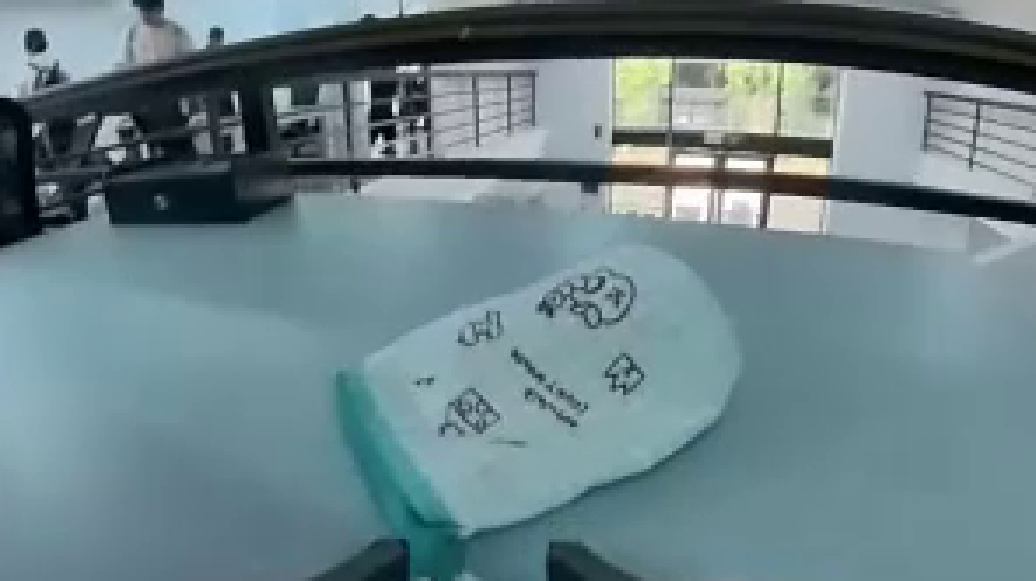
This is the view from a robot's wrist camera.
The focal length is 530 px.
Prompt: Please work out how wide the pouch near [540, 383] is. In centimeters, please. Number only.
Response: 10.6

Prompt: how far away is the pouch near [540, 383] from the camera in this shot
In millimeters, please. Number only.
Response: 246

